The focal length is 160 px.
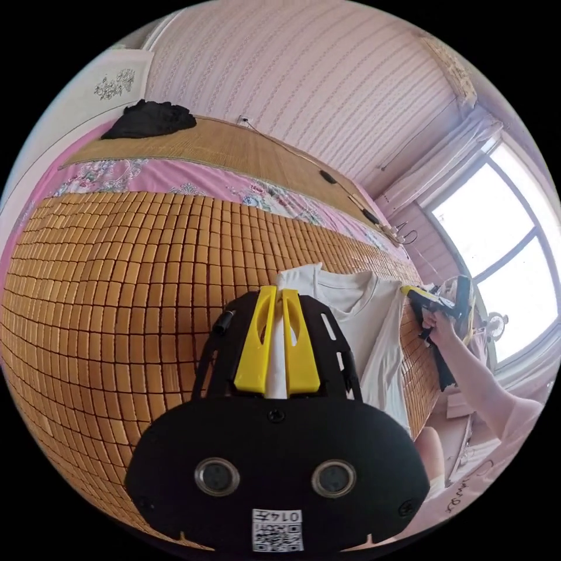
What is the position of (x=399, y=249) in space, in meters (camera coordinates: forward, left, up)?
(1.149, -0.958, 0.300)

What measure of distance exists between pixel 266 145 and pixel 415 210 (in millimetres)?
1846

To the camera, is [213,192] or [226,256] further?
[213,192]

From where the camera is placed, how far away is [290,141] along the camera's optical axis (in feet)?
3.773

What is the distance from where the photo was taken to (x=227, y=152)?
576mm

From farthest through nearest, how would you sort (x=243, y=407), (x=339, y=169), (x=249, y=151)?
(x=339, y=169)
(x=249, y=151)
(x=243, y=407)

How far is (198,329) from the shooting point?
0.238 metres

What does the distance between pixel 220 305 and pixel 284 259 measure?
20.8 cm

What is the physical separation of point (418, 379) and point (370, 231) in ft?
2.834

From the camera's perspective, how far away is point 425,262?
55.63 inches

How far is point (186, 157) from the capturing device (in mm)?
430

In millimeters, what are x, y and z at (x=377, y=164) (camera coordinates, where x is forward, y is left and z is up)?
(1416, -1094, 1407)

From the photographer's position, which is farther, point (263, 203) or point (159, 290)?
point (263, 203)

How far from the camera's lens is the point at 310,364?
6.9 cm

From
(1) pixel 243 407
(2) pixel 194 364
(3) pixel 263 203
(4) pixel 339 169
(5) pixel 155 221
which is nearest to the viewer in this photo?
(1) pixel 243 407

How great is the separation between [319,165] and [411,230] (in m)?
1.365

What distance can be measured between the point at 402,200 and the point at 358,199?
2.996ft

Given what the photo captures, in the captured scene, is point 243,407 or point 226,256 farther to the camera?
point 226,256

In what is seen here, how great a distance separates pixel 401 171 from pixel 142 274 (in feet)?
8.402

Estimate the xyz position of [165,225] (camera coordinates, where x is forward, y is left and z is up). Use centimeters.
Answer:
(28.5, 25.3, 12.8)

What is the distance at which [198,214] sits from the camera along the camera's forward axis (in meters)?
0.343

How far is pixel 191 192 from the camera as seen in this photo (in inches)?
14.35

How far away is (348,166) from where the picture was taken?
4.771 feet
